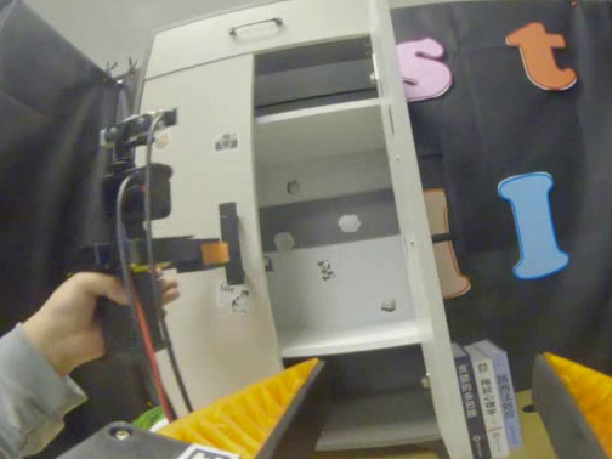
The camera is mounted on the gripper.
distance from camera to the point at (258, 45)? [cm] Approx. 69 centimetres.
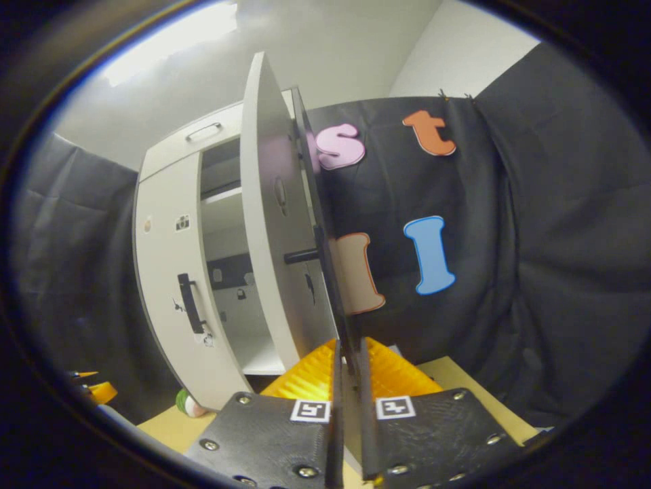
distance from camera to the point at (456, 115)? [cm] Approx. 65 centimetres.
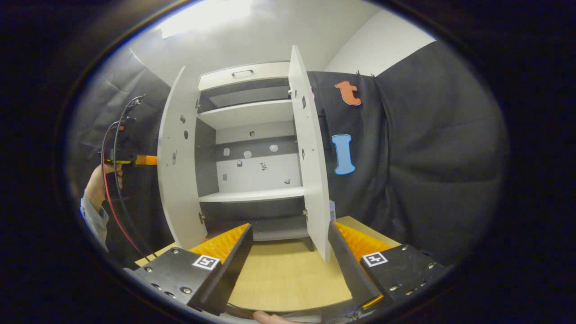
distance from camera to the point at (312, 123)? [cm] Approx. 33 centimetres.
